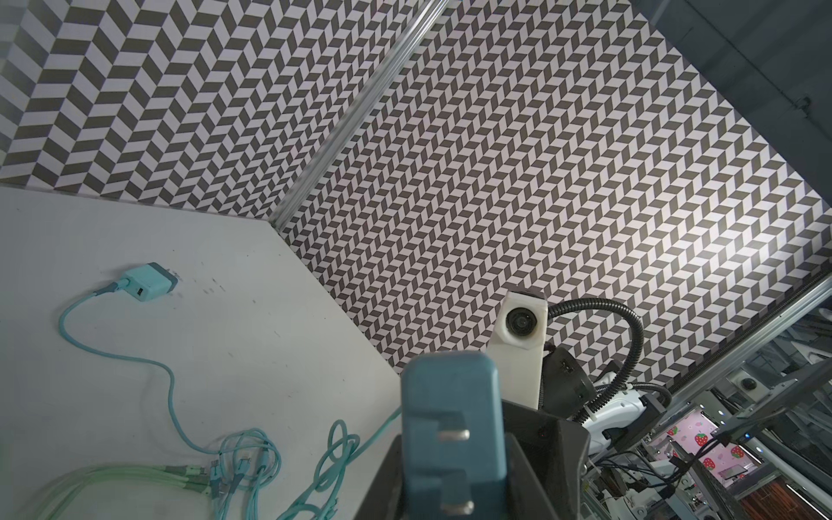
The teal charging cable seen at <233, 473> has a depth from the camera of 35 centimetres.
